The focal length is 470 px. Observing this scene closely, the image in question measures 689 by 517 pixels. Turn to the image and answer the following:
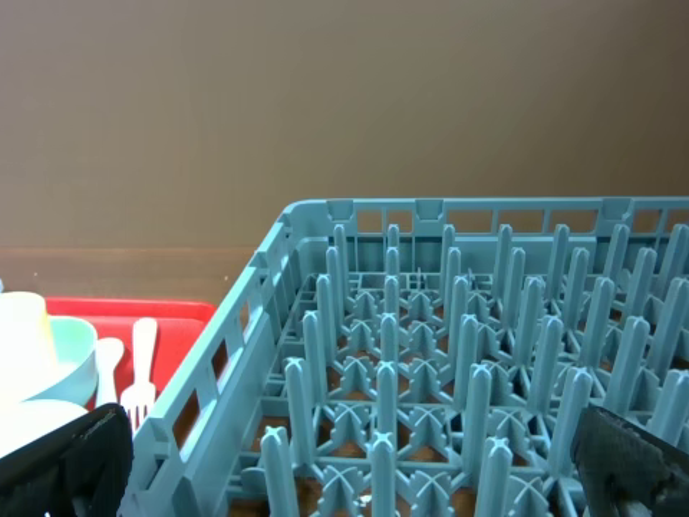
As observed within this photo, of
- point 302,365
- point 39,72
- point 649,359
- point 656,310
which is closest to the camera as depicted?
point 302,365

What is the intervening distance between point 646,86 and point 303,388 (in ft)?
1.71

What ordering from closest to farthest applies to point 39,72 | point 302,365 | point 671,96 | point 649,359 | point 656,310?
1. point 302,365
2. point 649,359
3. point 656,310
4. point 671,96
5. point 39,72

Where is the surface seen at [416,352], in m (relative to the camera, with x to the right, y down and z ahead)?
(0.062, 0.081, 0.399)

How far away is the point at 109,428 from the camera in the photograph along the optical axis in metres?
0.09

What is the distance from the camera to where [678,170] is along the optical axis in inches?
21.93

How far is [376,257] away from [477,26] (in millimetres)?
281

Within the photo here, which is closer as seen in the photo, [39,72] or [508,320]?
[508,320]

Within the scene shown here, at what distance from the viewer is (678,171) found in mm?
558

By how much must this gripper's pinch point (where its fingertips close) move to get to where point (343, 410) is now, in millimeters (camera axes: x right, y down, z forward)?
(-2, 73, 235)

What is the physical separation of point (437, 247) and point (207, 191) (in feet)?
1.05

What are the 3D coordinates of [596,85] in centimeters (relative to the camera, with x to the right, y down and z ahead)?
(29.1, -19.9, 52.7)

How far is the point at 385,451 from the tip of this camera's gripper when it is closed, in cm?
15.4

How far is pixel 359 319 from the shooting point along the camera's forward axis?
446 mm

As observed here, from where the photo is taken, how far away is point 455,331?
1.309 ft

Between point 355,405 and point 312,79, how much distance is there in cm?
39.0

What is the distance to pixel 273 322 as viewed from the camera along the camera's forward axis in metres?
0.41

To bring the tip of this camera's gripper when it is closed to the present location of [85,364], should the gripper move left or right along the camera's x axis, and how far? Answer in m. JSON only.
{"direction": "left", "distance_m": 0.198}

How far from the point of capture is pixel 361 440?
313 mm

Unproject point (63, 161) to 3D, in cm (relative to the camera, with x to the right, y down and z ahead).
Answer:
(-37.7, -13.0, 62.8)

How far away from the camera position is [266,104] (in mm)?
571

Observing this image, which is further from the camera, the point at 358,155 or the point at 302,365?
the point at 358,155

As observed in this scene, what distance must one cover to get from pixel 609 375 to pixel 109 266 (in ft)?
1.92

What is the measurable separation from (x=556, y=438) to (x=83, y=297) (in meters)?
0.51

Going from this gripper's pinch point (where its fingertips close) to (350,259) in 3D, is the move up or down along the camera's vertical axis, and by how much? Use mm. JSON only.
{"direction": "up", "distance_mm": 34}

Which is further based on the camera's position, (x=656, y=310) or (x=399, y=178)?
(x=399, y=178)

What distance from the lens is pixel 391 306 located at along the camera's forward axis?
435mm
